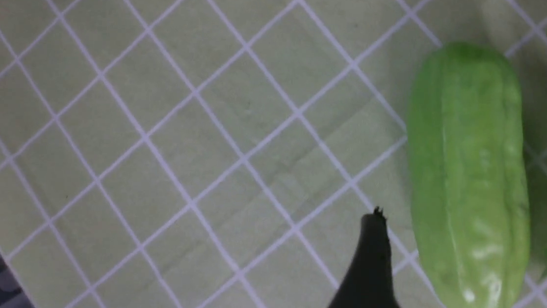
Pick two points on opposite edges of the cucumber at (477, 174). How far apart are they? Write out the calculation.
Real size: about 4.8 cm
Endpoints: (410, 179), (525, 172)
Size in the image = sqrt((525 - 410)^2 + (179 - 172)^2) = 115 px
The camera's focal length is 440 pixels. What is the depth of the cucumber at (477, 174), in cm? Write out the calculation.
Distance from the camera = focal length * real size / size in the image = 440 * 4.8 / 115 = 18.4 cm
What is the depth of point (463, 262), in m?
0.180
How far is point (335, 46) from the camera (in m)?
0.242
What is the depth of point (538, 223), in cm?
22.0
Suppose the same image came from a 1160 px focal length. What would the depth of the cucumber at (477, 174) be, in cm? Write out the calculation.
Distance from the camera = focal length * real size / size in the image = 1160 * 4.8 / 115 = 48.4 cm
